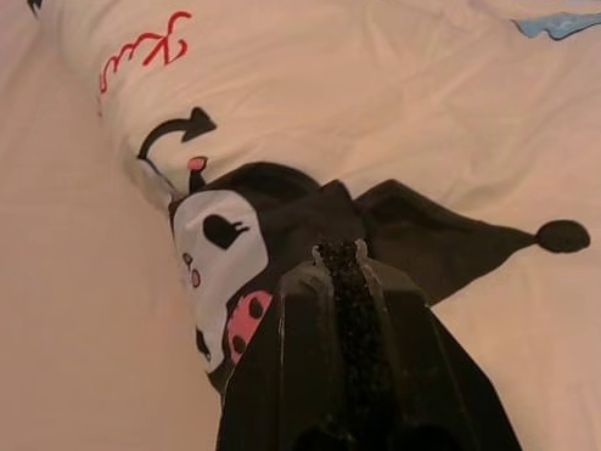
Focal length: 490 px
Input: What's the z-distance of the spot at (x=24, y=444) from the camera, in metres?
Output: 0.285 metres from the camera.
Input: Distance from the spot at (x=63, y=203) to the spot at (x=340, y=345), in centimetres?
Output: They're about 35.5 centimetres apart.
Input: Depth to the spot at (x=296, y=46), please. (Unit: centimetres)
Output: Around 29.1 centimetres.
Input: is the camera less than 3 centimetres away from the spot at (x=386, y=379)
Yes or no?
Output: no
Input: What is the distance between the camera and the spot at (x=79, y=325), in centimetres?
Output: Roughly 31.9 centimetres from the viewpoint.
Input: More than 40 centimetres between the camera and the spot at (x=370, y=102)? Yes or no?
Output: no
